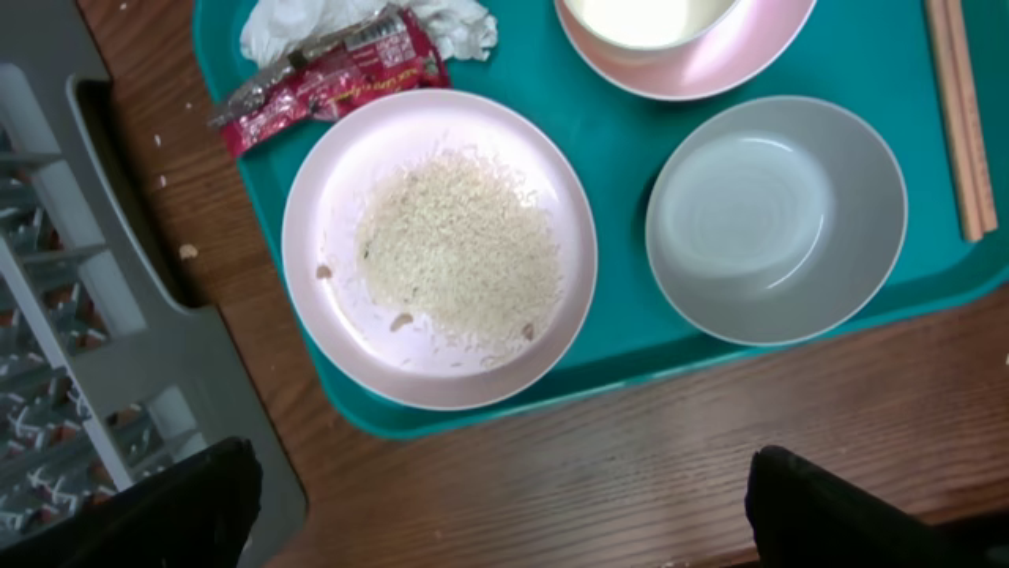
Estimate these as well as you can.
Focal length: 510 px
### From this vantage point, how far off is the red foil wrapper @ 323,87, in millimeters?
Maybe 279 millimeters.

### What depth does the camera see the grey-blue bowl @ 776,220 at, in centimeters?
28.5 centimeters, roughly.

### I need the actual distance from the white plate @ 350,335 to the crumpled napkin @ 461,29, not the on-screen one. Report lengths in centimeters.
Roughly 19.2 centimeters.

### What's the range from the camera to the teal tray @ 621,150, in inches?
It's about 11.5 inches away.

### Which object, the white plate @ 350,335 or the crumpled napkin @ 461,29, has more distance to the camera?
I think the white plate.

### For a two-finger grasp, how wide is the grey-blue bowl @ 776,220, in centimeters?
Something like 12.0 centimeters.

